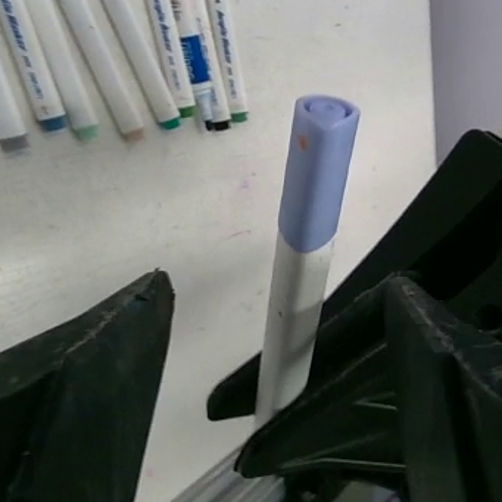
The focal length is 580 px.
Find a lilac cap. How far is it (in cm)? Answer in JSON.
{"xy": [326, 121], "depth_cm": 10.3}
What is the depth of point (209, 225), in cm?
38.6
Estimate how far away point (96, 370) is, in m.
0.100
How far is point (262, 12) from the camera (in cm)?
41.2
